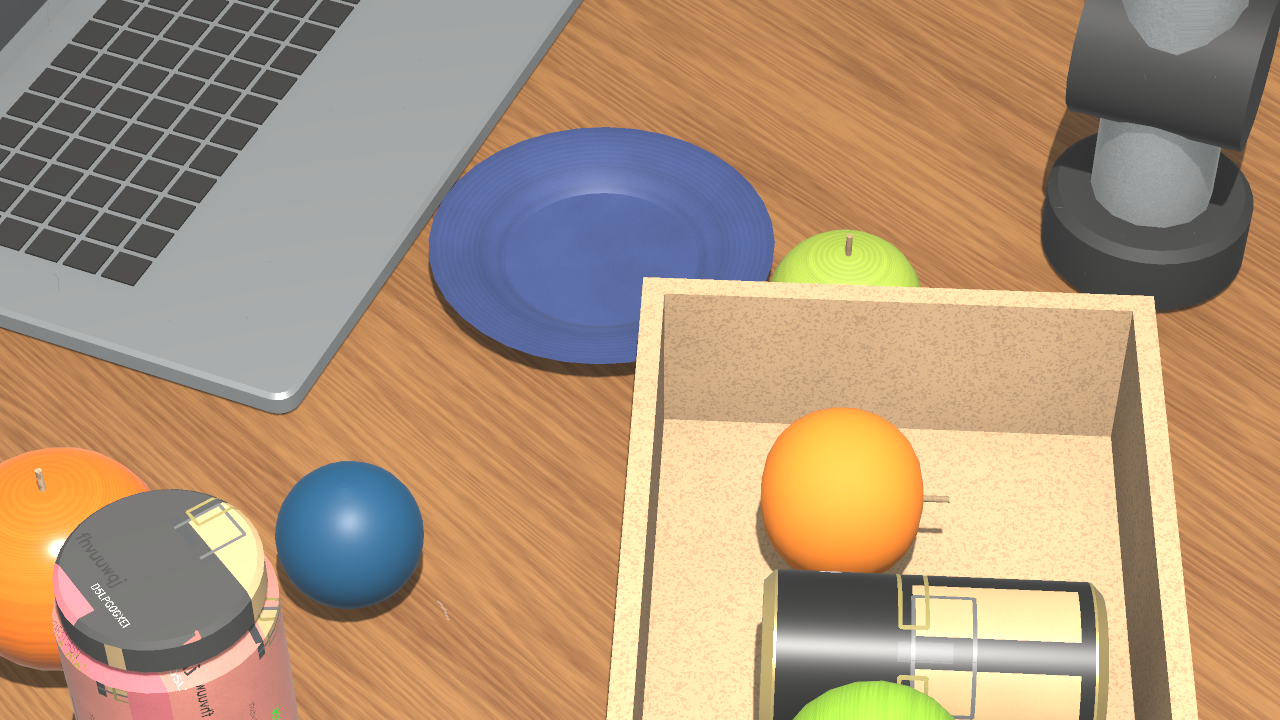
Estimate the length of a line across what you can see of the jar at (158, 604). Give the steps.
True size ≈ 7.3 cm
Endpoints: (53, 604), (280, 604)
Size in the image = 280 - 53 = 227 px
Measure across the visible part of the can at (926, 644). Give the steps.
True size ≈ 12.2 cm
Endpoints: (761, 644), (1108, 644)
Size in the image = 1108 - 761 = 347 px
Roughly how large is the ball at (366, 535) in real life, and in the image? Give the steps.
True size ≈ 5.6 cm
Endpoints: (275, 535), (423, 535)
Size in the image = 423 - 275 = 148 px
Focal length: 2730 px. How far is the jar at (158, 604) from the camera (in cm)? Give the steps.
Distance = focal length × true size / size in the image = 2730 × 7.3 / 227 = 87.8 cm
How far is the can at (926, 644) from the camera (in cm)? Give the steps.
Distance = focal length × true size / size in the image = 2730 × 12.2 / 347 = 96.0 cm
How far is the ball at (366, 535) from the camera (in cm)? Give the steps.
Distance = focal length × true size / size in the image = 2730 × 5.6 / 148 = 103.3 cm
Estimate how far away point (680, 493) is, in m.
1.092
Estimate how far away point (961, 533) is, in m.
1.077
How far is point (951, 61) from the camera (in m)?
1.286
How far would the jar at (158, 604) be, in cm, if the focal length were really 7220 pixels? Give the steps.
Distance = focal length × true size / size in the image = 7220 × 7.3 / 227 = 232.2 cm
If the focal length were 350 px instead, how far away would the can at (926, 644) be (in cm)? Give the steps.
Distance = focal length × true size / size in the image = 350 × 12.2 / 347 = 12.3 cm
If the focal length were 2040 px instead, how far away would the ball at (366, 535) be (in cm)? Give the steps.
Distance = focal length × true size / size in the image = 2040 × 5.6 / 148 = 77.2 cm
